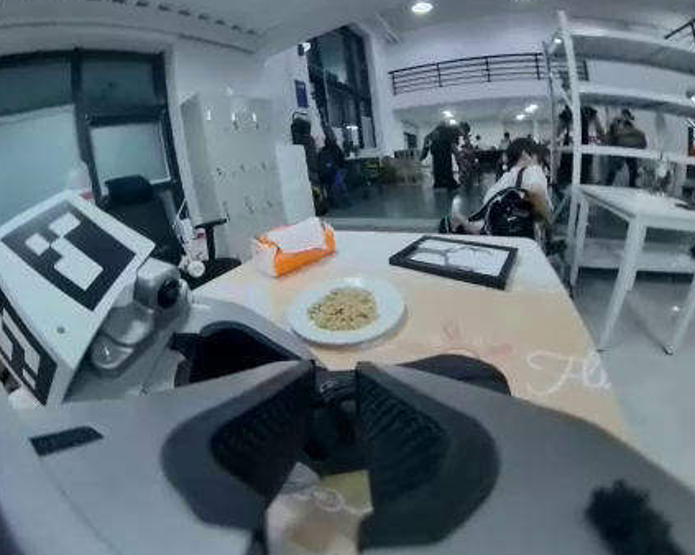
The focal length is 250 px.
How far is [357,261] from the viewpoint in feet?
1.545

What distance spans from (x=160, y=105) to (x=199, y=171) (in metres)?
0.927

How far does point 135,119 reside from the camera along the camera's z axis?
1.628 m

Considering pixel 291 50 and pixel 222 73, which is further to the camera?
pixel 291 50

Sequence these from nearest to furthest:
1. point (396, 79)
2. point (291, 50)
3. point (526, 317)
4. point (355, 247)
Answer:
point (526, 317) → point (355, 247) → point (291, 50) → point (396, 79)

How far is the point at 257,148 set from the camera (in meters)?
2.258

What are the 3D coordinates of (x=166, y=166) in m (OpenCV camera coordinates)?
(-1.906, -1.108, 2.057)

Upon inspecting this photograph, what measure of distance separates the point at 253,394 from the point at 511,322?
0.953 ft

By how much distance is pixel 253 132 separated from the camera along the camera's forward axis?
2182 millimetres

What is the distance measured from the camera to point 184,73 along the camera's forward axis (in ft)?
5.533

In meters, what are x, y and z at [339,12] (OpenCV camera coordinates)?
(-0.066, -2.748, 1.708)

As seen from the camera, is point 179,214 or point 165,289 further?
point 179,214

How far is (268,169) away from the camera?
2445 millimetres

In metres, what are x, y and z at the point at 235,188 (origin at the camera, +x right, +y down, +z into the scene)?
(-1.083, -0.843, 2.142)

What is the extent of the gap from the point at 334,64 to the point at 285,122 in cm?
166.2

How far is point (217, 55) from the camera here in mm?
1896

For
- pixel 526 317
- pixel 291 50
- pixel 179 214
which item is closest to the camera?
pixel 526 317

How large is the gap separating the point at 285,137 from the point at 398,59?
110.76 inches

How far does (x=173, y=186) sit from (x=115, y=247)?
282.4cm

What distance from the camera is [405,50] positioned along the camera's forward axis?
3.282 meters

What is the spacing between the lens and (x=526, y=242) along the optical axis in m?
0.453

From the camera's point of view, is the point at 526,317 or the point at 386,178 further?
the point at 386,178

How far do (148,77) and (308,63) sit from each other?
2.437 meters
